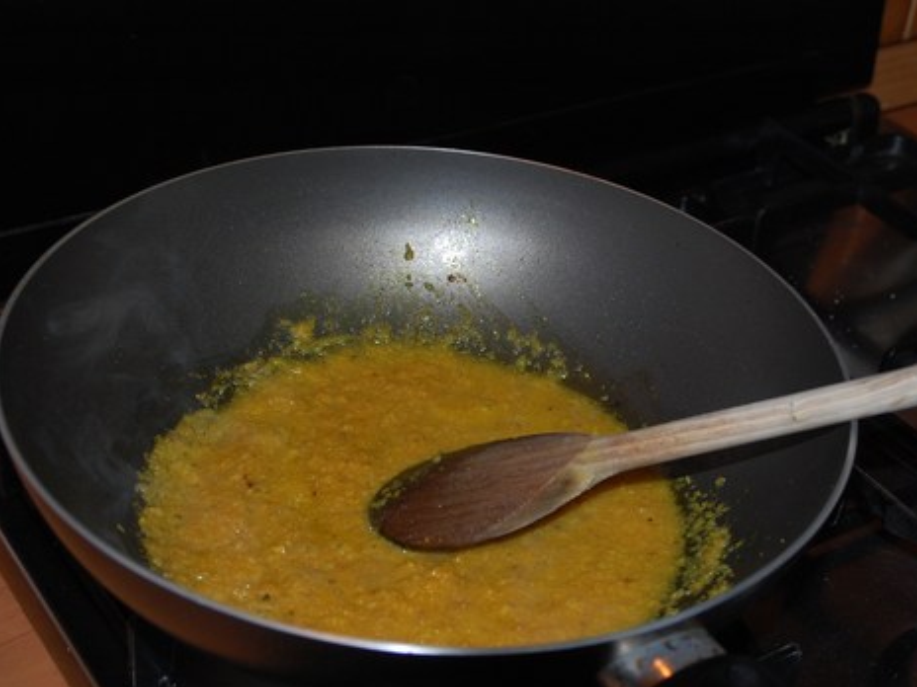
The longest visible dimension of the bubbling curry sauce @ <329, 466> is 19.2 cm.
